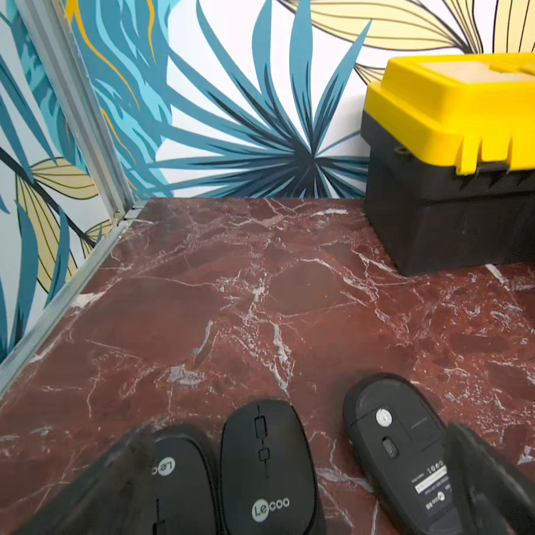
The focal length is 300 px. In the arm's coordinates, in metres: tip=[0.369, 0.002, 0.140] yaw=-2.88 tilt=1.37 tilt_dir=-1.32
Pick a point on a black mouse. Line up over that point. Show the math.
Black mouse: pixel (269, 495)
Where the gripper would land: (292, 529)
Gap right in the image ≈ -0.014 m
Gap up in the image ≈ 0.015 m
Image right, in the arm's axes = (cos(yaw), sin(yaw)) = (cos(-2.88), sin(-2.88)) = (-0.966, -0.259)
Image up, in the arm's axes = (-sin(yaw), cos(yaw)) = (0.259, -0.966)
Move = gap right * image right + gap up * image up = -0.014 * (-0.966, -0.259) + 0.015 * (0.259, -0.966) = (0.017, -0.011) m
Target = tip + move = (0.369, 0.002) + (0.017, -0.011) = (0.386, -0.009) m
Distance to move = sqrt(0.017^2 + (-0.011)^2) = 0.02025 m
Already lined up (within 0.02 m)? 0.02025 >= 0.02, so no
